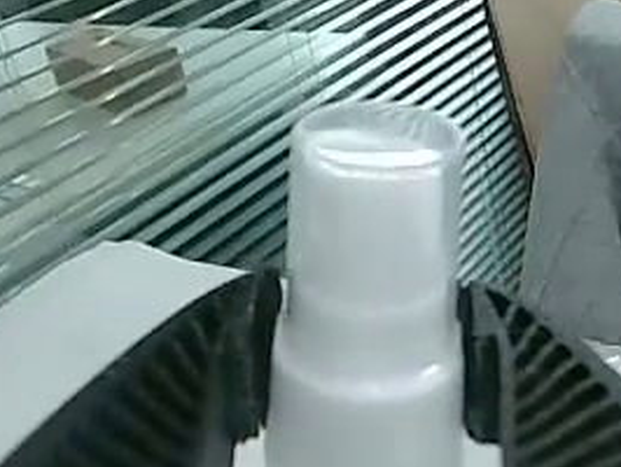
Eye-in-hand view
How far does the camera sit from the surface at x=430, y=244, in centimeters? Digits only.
12.3
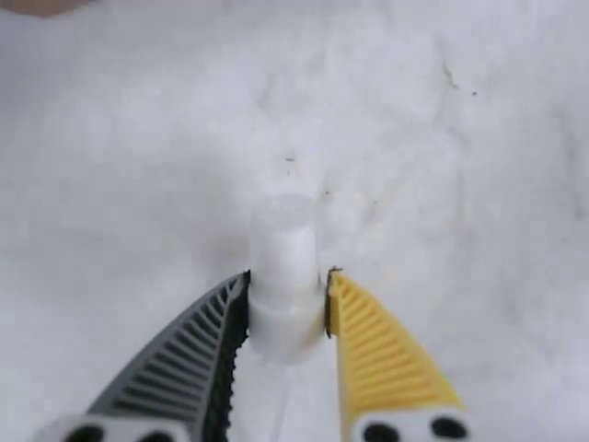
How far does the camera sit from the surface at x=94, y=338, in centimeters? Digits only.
16.5
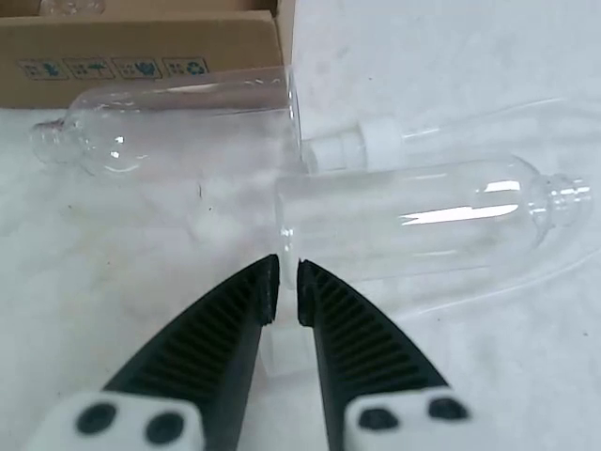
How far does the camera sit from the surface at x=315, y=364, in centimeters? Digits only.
16.4
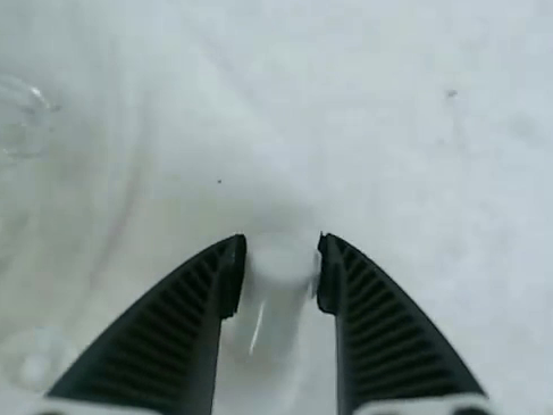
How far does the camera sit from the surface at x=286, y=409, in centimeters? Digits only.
17.7
